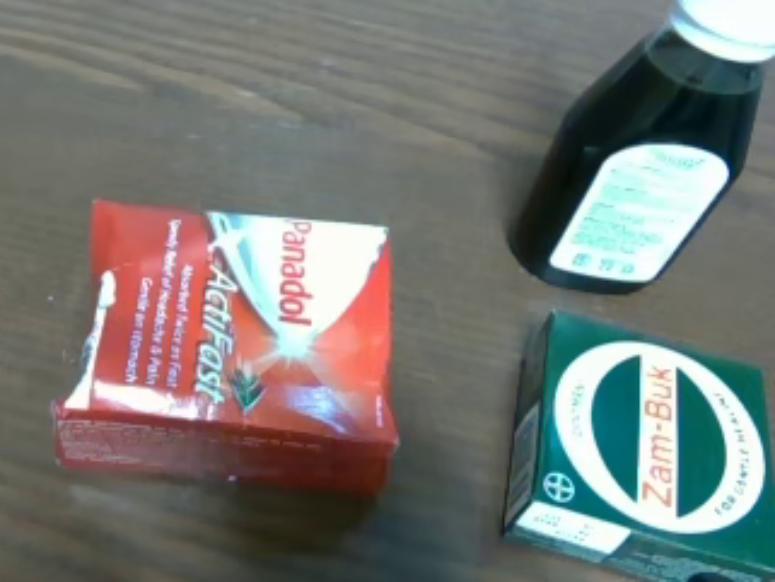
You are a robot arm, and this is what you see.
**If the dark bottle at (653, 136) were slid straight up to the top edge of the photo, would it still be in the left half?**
no

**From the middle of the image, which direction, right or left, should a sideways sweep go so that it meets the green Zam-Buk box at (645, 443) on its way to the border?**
right

